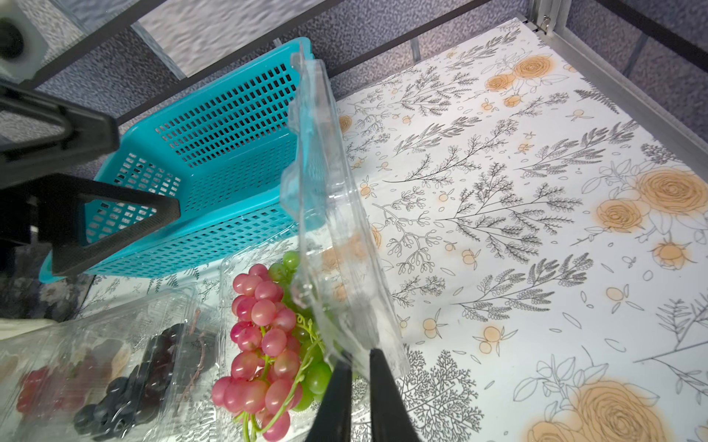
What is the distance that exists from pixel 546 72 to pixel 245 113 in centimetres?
41.9

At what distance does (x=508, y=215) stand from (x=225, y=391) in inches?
10.80

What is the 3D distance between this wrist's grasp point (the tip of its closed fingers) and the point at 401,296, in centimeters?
14.5

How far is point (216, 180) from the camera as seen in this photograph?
17.34 inches

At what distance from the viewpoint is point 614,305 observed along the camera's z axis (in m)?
0.177

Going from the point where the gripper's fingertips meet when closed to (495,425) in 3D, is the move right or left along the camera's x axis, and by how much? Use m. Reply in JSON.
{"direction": "right", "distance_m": 0.094}

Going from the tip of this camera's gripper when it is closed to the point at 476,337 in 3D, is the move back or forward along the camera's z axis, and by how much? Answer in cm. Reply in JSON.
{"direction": "forward", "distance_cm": 10.2}

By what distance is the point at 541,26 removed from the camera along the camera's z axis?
384 mm

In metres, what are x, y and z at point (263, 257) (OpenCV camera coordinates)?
(-0.121, 0.041, 0.318)

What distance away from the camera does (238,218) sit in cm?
24.3

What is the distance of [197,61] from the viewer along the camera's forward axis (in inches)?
15.75

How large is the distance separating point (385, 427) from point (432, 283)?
0.178m

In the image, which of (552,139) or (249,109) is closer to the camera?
(552,139)

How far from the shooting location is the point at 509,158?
0.854 ft

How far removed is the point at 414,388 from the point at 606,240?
18.8 centimetres

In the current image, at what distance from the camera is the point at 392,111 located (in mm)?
362

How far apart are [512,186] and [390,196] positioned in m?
0.124

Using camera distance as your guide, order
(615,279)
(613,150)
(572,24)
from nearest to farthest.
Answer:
1. (615,279)
2. (613,150)
3. (572,24)

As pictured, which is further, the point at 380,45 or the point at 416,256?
the point at 380,45

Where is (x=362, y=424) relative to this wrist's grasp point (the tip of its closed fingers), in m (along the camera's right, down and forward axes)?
(0.003, 0.099, 0.102)

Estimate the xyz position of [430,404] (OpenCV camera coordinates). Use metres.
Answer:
(0.056, 0.129, 0.188)

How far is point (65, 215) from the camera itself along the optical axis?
0.170m

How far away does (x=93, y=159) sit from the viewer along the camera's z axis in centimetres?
11.2

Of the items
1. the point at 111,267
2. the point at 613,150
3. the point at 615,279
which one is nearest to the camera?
the point at 615,279

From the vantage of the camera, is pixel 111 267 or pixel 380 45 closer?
pixel 111 267

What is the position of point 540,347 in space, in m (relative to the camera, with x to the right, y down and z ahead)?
(0.134, 0.085, 0.181)

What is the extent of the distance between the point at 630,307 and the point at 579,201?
8.5cm
